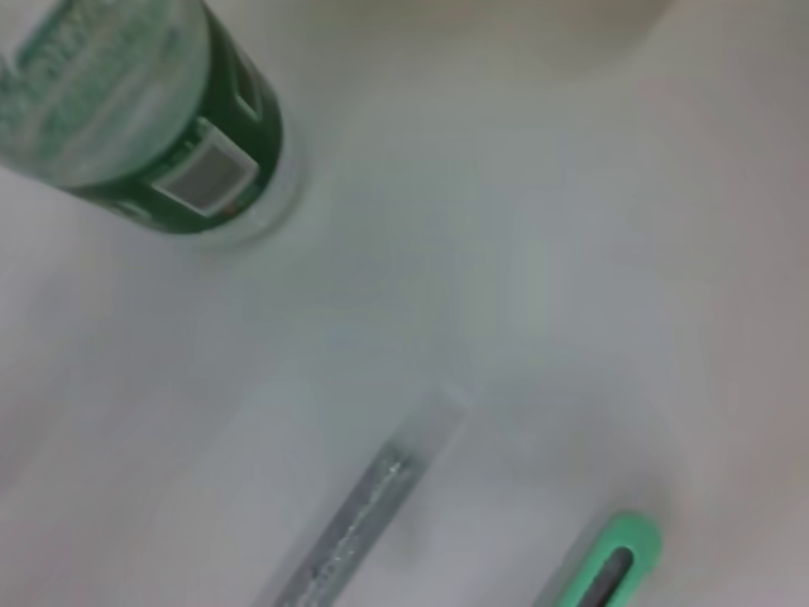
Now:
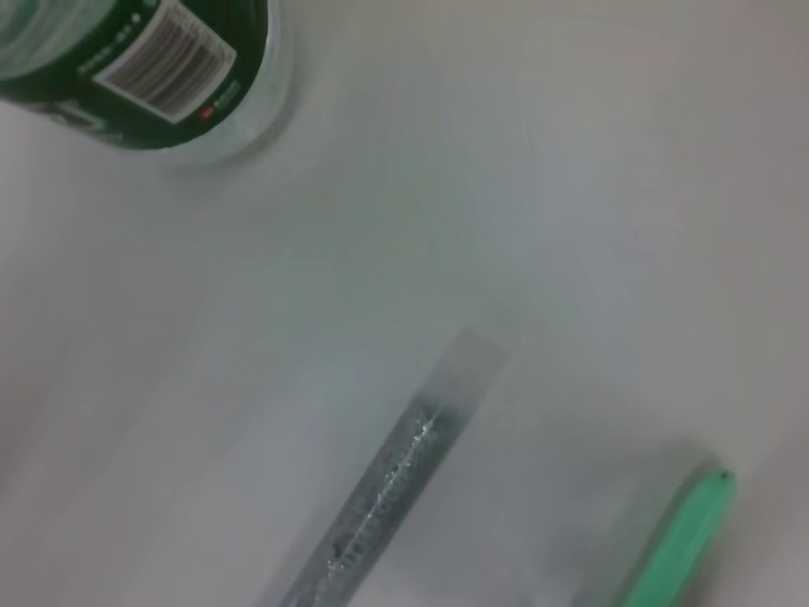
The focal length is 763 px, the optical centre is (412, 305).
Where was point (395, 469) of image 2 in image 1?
[366, 504]
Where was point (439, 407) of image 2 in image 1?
[405, 453]
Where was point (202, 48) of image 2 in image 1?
[234, 163]
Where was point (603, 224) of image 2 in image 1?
[544, 308]
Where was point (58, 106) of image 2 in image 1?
[119, 203]
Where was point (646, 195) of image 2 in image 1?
[579, 286]
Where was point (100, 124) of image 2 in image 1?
[148, 216]
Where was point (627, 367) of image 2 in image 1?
[560, 425]
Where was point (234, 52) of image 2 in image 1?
[256, 164]
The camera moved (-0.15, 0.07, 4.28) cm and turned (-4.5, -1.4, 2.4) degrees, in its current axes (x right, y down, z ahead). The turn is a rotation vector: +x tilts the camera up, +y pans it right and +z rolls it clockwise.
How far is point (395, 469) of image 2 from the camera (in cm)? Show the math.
Match in image 1: (366, 504)
Lens distortion: small
Without the rotation = (366, 504) rotated by (4.5, 1.4, -2.4) degrees = (392, 442)
Disparity in y = 442 - 469 = -27 px
Pixels from centre = 442 - 305 = 137 px
Depth = (focal length * move down - pixels from centre * move ahead) / disparity = (763 * 0.07 - 137 * 4.28) / (-27) = (53.41 - 586.36) / (-27) = -532.95 / (-27) = 19.7 cm
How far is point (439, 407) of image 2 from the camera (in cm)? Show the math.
Match in image 1: (405, 453)
Lens distortion: small
Without the rotation = (405, 453) rotated by (4.5, 1.4, -2.4) degrees = (429, 391)
Disparity in y = 391 - 407 = -16 px
Pixels from centre = 391 - 305 = 86 px
Depth = (focal length * move down - pixels from centre * move ahead) / disparity = (763 * 0.07 - 86 * 4.28) / (-16) = (53.41 - 368.08) / (-16) = -314.67 / (-16) = 19.7 cm
